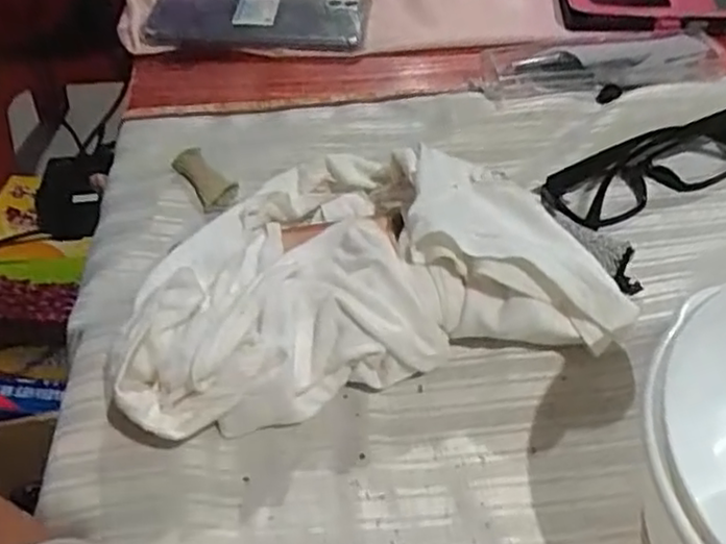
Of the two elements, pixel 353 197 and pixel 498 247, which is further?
pixel 353 197

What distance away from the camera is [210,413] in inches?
11.61

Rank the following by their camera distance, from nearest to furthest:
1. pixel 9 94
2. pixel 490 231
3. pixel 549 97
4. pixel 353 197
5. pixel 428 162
1. pixel 490 231
2. pixel 428 162
3. pixel 353 197
4. pixel 549 97
5. pixel 9 94

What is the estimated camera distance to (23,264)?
30.80 inches

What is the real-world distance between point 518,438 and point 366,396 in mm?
70

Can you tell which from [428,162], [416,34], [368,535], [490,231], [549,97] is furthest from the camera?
[416,34]

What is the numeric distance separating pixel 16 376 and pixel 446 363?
0.615m

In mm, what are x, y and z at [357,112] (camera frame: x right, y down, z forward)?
(-4, -107, 484)

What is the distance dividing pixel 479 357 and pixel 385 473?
75 millimetres

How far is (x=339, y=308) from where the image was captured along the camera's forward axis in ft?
1.020

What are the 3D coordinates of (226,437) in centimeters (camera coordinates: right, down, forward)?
(-6.0, 7.3, 32.1)

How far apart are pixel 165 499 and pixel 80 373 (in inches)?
3.06

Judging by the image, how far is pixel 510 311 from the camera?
0.326 meters

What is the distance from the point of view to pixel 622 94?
0.461 metres

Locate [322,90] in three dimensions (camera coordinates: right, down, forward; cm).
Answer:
(-2.8, -12.7, 50.8)

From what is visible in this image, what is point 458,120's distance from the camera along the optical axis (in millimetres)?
453

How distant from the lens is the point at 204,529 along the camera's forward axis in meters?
0.292

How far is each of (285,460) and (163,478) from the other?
2.03 inches

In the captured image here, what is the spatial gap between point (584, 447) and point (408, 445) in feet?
0.250

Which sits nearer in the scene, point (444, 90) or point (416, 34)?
point (444, 90)

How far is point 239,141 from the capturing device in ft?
1.546

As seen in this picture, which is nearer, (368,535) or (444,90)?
(368,535)

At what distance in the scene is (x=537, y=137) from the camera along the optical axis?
1.451ft
